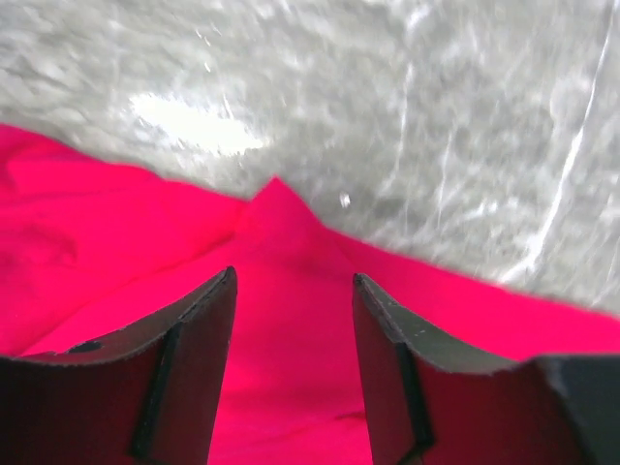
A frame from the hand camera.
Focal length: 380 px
Prompt: What is the lateral distance, with direction, from the gripper tips to the fabric at 104,242 (centimeters)? Number only. Positive means right.
Response: -11.1

Prompt: By how much should the gripper move forward to bring its tips level with the fabric at 104,242 (centimeters)? Number only.
Response: 5.0

